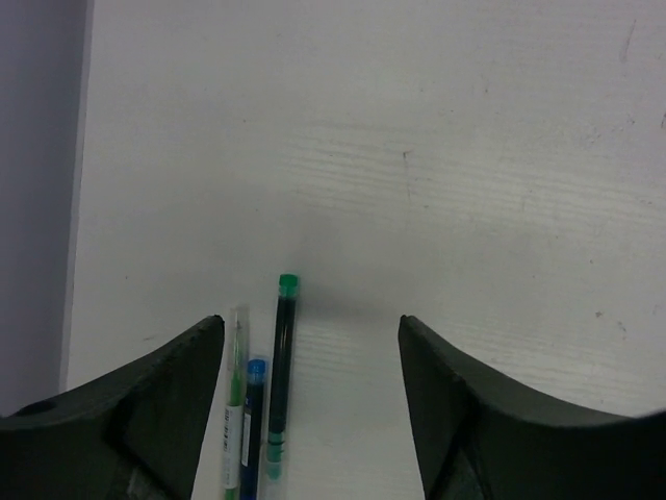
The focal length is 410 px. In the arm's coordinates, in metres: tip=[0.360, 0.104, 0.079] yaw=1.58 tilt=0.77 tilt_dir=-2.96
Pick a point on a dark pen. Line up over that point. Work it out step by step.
Dark pen: pixel (281, 364)
Spot straight below the gripper: (342, 289)
Error right in the image ≈ -0.031 m
Error up in the image ≈ -0.041 m
Image right, in the arm's axes = (cos(yaw), sin(yaw)) = (cos(1.58), sin(1.58)) = (-0.009, 1.000)
Image up, in the arm's axes = (-sin(yaw), cos(yaw)) = (-1.000, -0.009)
Move = error right × image right + error up × image up = -0.031 × (-0.009, 1.000) + (-0.041) × (-1.000, -0.009) = (0.041, -0.031) m
New position = tip + move = (0.360, 0.104) + (0.041, -0.031) = (0.401, 0.073) m
Length of the move = √(0.041² + (-0.031)²) = 0.051 m
Already lined up (within 0.02 m)? 0.051 ≥ 0.02, so no
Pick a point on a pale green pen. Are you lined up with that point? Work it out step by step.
Pale green pen: pixel (235, 416)
Spot straight below the gripper: (342, 289)
Error right in the image ≈ -0.059 m
Error up in the image ≈ -0.073 m
Image right, in the arm's axes = (cos(yaw), sin(yaw)) = (cos(1.58), sin(1.58)) = (-0.009, 1.000)
Image up, in the arm's axes = (-sin(yaw), cos(yaw)) = (-1.000, -0.009)
Move = error right × image right + error up × image up = -0.059 × (-0.009, 1.000) + (-0.073) × (-1.000, -0.009) = (0.074, -0.058) m
New position = tip + move = (0.360, 0.104) + (0.074, -0.058) = (0.434, 0.046) m
Length of the move = √(0.074² + (-0.058)²) = 0.094 m
Lined up (within 0.02 m)? 0.094 ≥ 0.02, so no
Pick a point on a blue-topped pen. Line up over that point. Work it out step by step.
Blue-topped pen: pixel (254, 432)
Spot straight below the gripper: (342, 289)
Error right in the image ≈ -0.048 m
Error up in the image ≈ -0.082 m
Image right, in the arm's axes = (cos(yaw), sin(yaw)) = (cos(1.58), sin(1.58)) = (-0.009, 1.000)
Image up, in the arm's axes = (-sin(yaw), cos(yaw)) = (-1.000, -0.009)
Move = error right × image right + error up × image up = -0.048 × (-0.009, 1.000) + (-0.082) × (-1.000, -0.009) = (0.082, -0.047) m
New position = tip + move = (0.360, 0.104) + (0.082, -0.047) = (0.442, 0.057) m
Length of the move = √(0.082² + (-0.047)²) = 0.095 m
Already lined up (within 0.02 m)? 0.095 ≥ 0.02, so no
